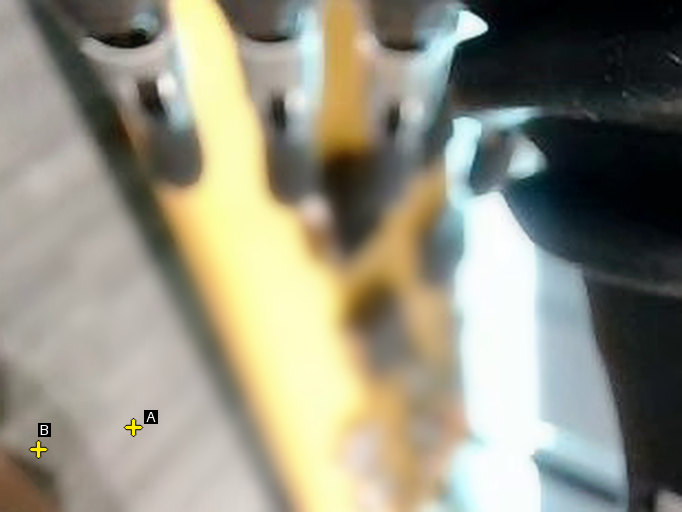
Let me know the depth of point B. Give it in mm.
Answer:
770 mm.
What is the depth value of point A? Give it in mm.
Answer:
878 mm.
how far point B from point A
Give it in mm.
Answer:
136 mm.
